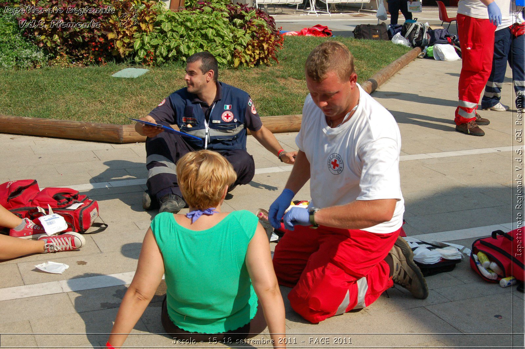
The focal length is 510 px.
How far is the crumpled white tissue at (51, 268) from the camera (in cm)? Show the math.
Edges: (35, 265), (65, 270)
Physical size ≈ 19.6 cm
Size in the image = sqrt((65 - 35)^2 + (270 - 265)^2) = 30 px
Depth = focal length * physical size / size in the image = 510 * 19.6 / 30 = 333.2 cm
